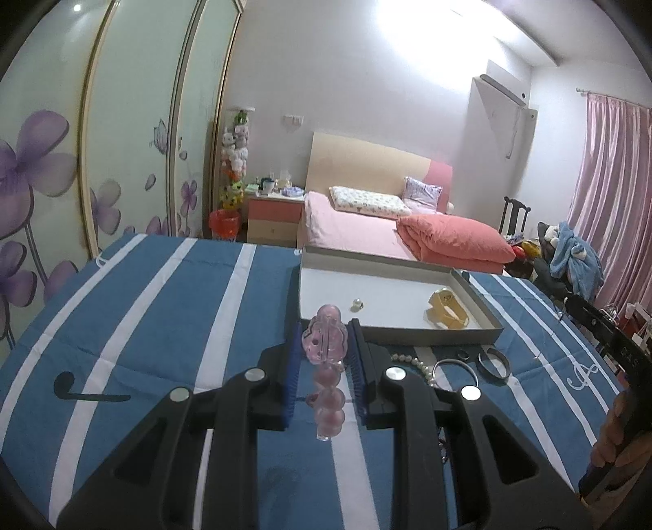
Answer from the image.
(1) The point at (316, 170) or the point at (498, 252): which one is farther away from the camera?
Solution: The point at (316, 170), I'd say.
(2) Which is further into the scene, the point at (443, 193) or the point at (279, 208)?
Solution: I think the point at (443, 193).
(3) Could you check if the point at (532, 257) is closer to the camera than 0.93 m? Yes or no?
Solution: no
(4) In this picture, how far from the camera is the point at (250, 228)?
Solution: It's 2.01 m away.
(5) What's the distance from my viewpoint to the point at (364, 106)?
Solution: That's 1.94 m.
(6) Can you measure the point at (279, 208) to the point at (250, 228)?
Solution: Best guess: 0.30 m.
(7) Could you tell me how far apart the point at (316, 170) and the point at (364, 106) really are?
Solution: Straight line: 0.77 m.
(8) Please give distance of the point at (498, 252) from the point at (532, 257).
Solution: That's roughly 1.09 m.
